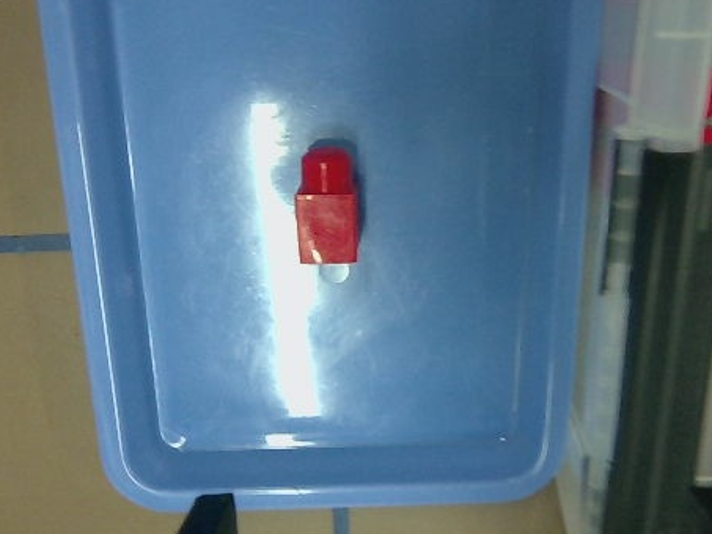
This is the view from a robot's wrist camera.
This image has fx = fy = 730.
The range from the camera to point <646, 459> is 9.8 in.
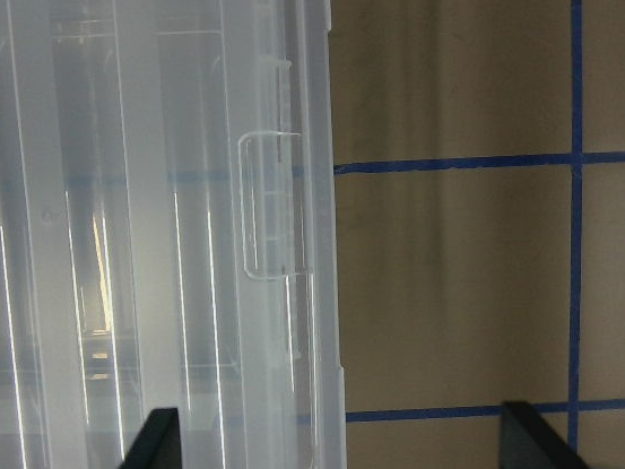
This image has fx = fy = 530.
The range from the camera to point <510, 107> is 19.1 in.
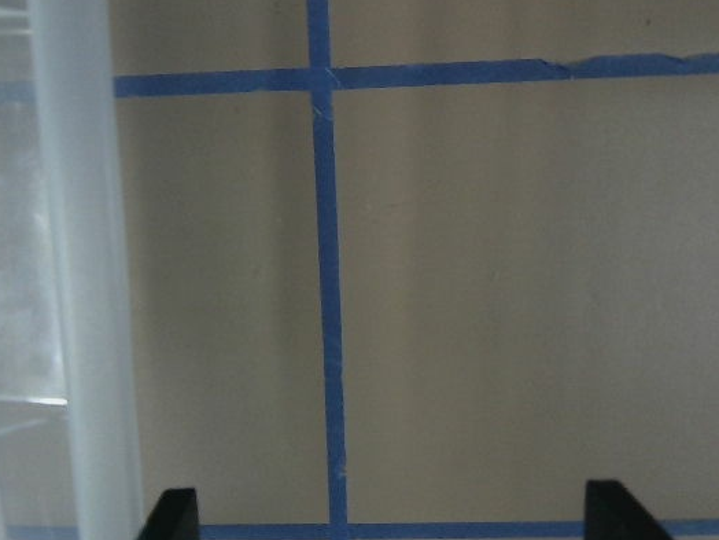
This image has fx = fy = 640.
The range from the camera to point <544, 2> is 11.5 in.
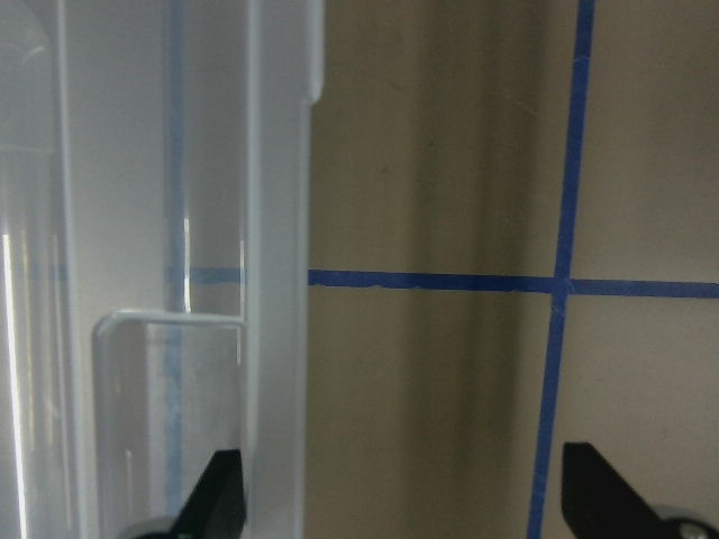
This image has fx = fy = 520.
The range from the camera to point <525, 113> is 12.2 in.
